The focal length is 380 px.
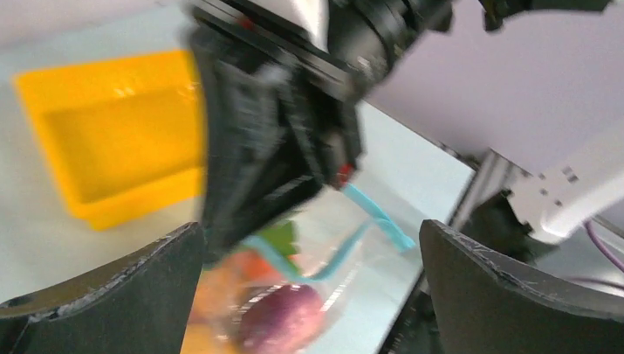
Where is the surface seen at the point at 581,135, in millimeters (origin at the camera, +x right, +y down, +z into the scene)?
(461, -70, 634)

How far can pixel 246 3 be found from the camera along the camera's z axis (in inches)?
5.85

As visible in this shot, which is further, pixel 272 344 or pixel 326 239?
pixel 326 239

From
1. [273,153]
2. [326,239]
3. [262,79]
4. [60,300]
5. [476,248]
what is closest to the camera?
[60,300]

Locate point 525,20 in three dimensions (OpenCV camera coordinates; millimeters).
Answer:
(338, -247, 591)

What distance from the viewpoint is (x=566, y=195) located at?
363 mm

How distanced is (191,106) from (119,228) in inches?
9.56

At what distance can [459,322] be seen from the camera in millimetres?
109

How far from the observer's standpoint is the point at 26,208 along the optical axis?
1.415 feet

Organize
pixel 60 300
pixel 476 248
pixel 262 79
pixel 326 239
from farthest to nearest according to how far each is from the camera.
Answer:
pixel 326 239 → pixel 262 79 → pixel 476 248 → pixel 60 300

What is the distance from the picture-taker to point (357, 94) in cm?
17.1

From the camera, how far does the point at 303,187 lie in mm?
210

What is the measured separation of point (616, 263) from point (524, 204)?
30.1 cm

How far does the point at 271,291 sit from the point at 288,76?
0.674 ft

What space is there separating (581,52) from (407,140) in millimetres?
295

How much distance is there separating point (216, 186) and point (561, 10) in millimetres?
188

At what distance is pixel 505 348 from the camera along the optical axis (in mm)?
83

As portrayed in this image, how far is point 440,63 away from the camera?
0.70 metres

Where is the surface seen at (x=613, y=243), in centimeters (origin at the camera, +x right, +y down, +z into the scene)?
(52.6, 11.6, 64.3)

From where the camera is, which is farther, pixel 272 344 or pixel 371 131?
pixel 371 131

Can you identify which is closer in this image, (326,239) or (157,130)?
(326,239)

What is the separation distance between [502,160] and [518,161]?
0.100 ft

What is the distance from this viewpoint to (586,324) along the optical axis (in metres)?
0.06
